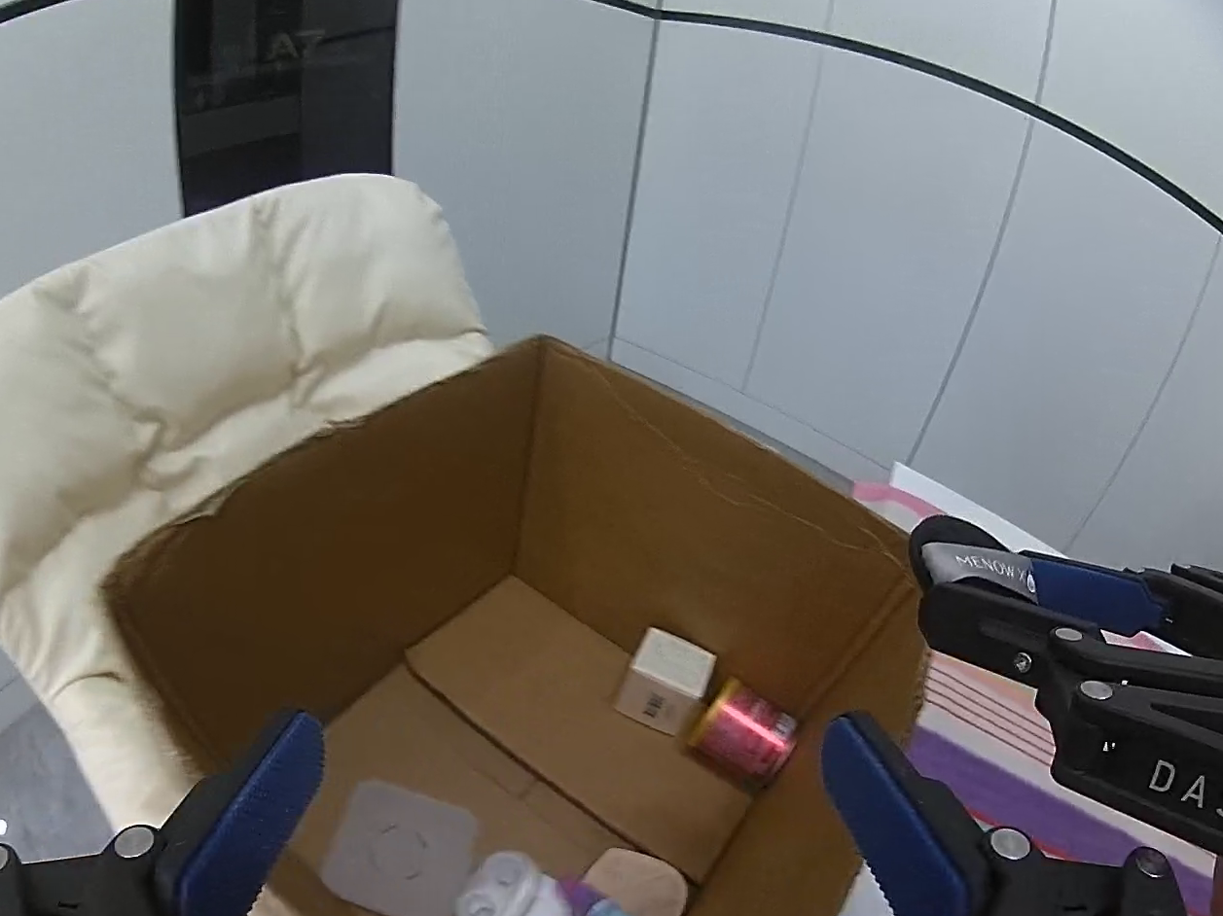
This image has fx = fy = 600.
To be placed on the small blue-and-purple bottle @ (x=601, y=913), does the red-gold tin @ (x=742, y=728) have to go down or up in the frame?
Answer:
down
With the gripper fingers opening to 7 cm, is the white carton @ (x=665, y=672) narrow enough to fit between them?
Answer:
yes
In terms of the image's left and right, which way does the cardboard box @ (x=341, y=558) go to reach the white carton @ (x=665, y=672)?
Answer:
right
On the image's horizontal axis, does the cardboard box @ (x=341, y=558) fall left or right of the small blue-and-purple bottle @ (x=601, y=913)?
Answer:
left
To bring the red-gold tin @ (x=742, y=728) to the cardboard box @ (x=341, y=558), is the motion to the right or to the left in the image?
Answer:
left
